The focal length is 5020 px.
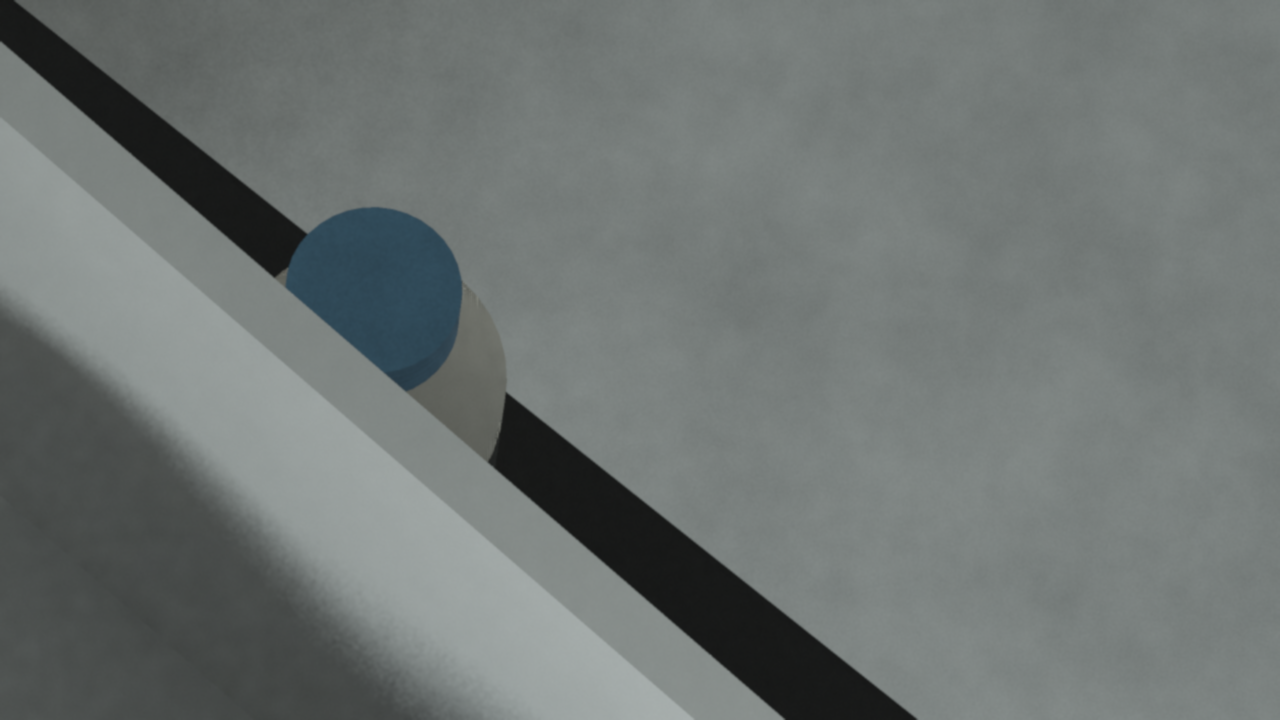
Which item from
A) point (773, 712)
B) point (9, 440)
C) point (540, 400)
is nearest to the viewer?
point (773, 712)

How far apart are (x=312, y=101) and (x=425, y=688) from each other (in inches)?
38.65

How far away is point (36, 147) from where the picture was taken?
0.774 meters

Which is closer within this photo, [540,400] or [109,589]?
[109,589]

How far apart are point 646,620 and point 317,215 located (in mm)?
1061

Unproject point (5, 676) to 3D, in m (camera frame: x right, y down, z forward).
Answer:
(-0.122, 0.061, 0.969)

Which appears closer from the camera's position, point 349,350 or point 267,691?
point 349,350

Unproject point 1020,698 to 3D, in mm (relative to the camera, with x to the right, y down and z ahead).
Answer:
(134, 119, 1766)

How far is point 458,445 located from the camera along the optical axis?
763 mm

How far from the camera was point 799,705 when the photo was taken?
3.223ft

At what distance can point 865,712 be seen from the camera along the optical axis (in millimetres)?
983

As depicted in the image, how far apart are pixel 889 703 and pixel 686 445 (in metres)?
0.805

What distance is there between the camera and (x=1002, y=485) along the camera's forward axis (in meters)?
1.792

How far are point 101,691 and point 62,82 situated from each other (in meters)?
0.129

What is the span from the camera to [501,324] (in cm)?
179.8

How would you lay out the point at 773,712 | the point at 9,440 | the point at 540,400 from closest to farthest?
the point at 773,712
the point at 9,440
the point at 540,400

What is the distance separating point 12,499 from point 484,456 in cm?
12.5

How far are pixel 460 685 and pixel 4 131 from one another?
0.414 ft

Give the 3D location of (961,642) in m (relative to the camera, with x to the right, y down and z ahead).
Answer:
(0.113, 0.100, 1.771)

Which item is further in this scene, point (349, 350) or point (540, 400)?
point (540, 400)

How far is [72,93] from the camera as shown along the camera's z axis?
101.4cm

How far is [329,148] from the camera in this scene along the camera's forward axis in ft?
5.957

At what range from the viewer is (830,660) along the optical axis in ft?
3.234
